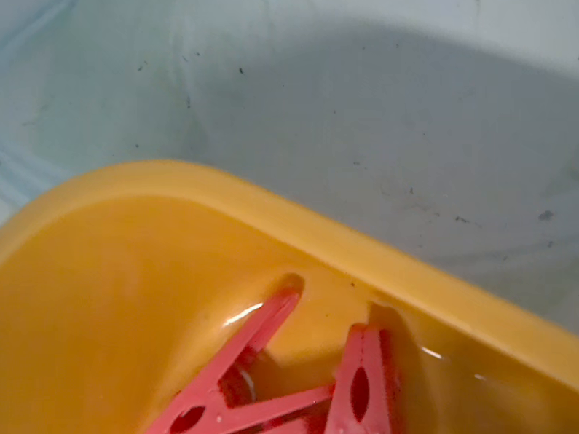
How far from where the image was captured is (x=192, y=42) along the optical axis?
18.2cm

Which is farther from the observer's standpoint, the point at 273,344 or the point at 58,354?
the point at 273,344

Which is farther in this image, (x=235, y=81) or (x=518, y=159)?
(x=235, y=81)

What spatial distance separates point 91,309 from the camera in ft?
0.394

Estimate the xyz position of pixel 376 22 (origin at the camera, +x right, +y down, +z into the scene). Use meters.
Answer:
(0.028, -0.055, 0.152)

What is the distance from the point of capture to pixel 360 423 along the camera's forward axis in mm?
119

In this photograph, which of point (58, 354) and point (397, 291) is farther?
point (58, 354)

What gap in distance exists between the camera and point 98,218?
0.100 m

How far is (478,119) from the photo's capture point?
0.132 meters

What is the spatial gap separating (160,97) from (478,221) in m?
0.117

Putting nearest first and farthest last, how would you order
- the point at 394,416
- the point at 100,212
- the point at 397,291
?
1. the point at 397,291
2. the point at 100,212
3. the point at 394,416

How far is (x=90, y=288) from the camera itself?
0.380 feet

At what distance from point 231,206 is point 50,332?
0.194 ft

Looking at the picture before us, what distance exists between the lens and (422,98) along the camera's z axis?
0.141m

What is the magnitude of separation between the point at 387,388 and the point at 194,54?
0.405 feet

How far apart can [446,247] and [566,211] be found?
1.28 inches

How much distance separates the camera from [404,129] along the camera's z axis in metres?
0.142

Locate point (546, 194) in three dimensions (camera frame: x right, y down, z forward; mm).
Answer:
(68, -6, 120)

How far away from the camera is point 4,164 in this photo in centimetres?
21.3

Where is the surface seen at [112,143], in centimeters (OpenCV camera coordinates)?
(-6.0, -2.4, 19.1)

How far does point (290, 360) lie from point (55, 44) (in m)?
0.149

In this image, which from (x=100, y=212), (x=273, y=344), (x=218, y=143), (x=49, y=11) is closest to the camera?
(x=100, y=212)
